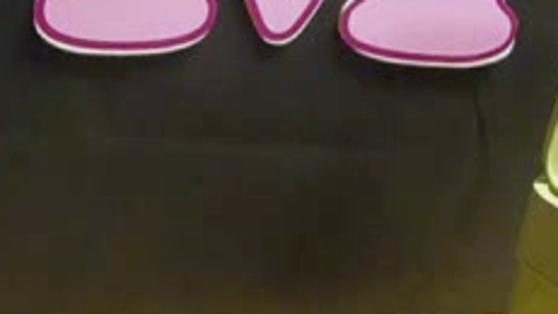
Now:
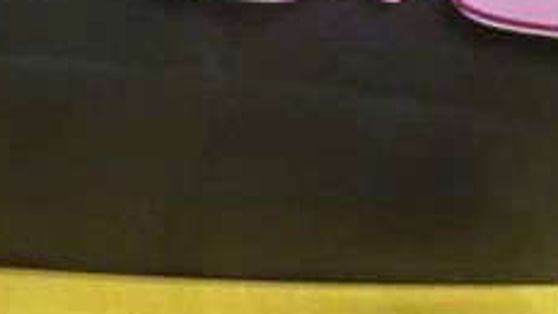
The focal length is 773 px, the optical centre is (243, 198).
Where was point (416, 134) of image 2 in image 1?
[312, 180]
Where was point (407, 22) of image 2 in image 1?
[295, 65]
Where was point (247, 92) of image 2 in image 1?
[128, 151]
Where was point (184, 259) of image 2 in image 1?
out of view
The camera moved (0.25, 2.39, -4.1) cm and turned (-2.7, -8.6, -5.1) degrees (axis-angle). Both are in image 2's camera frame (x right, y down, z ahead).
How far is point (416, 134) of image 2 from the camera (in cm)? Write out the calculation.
In image 1: (312, 180)
Lens distortion: too large to triangulate
Estimated depth ≈ 59.4 cm
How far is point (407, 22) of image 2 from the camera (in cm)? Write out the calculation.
In image 1: (295, 65)
Lens distortion: too large to triangulate
Estimated depth ≈ 53.9 cm
